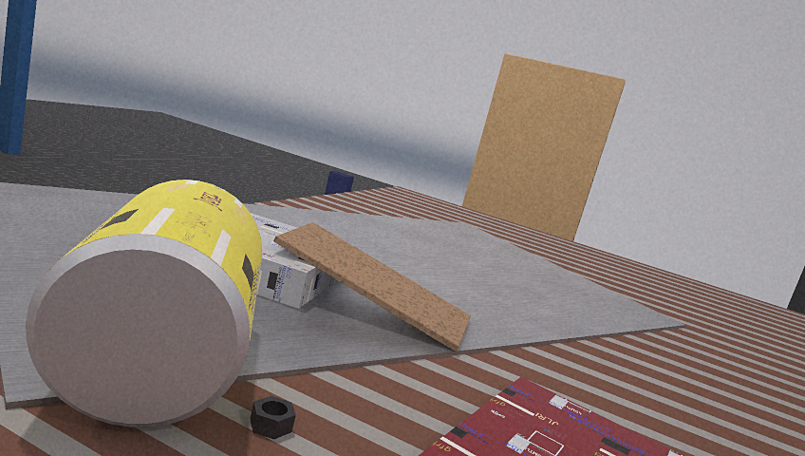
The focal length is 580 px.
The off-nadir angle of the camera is 78 deg.
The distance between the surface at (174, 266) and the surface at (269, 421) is 7.6 centimetres.
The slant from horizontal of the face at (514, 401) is 0 deg.
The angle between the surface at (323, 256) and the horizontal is 13 deg.
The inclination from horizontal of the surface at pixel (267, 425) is 90 deg.
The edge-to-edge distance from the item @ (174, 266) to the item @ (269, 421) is 1.7 centimetres.
